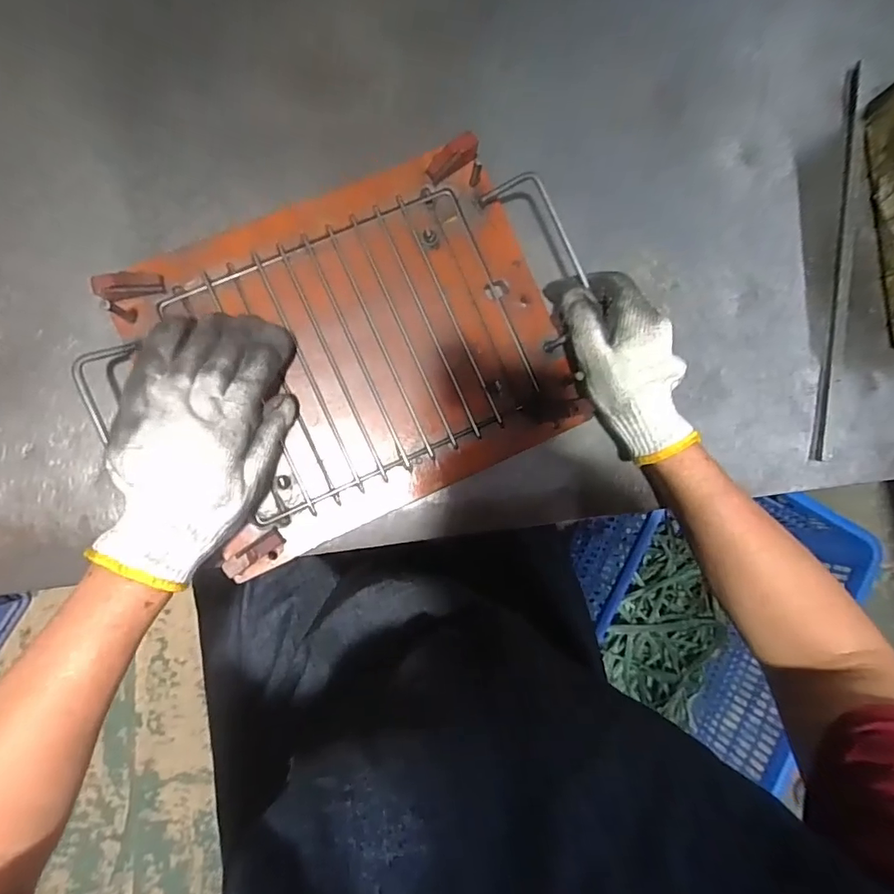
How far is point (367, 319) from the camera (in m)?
0.382
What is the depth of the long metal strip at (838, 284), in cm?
44.9
